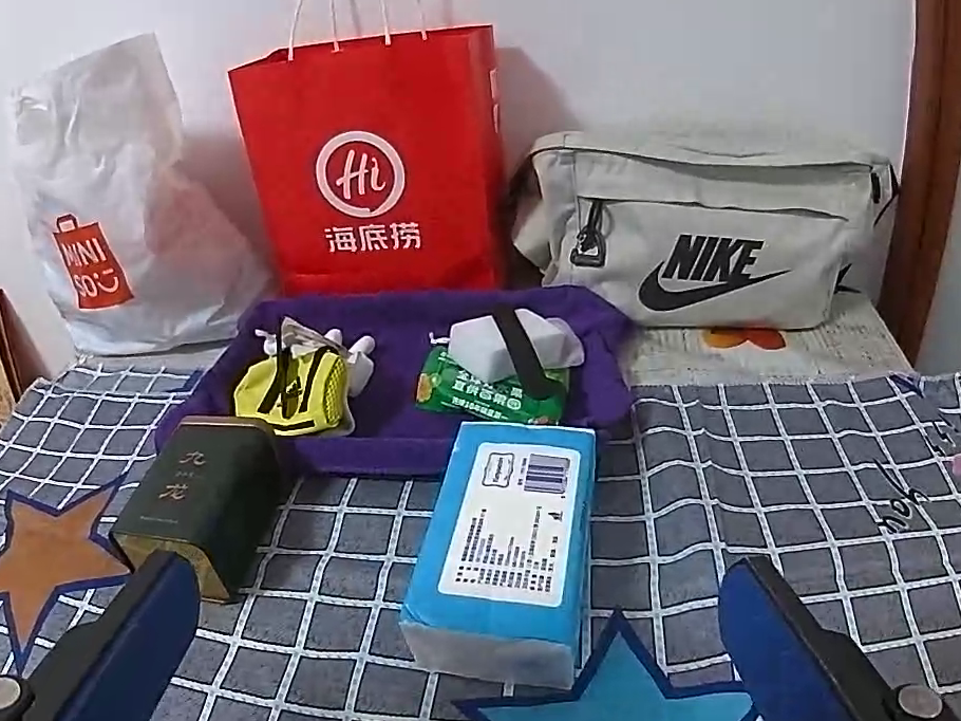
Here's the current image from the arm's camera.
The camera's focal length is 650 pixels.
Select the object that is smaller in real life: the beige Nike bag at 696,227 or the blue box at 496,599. blue box
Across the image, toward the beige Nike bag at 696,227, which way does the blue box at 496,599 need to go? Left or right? right
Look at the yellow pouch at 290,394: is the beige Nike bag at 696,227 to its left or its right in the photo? right
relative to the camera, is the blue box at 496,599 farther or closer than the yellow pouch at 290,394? closer
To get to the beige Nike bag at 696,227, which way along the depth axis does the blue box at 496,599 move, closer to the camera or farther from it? farther
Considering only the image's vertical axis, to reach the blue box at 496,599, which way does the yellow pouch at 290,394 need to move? down
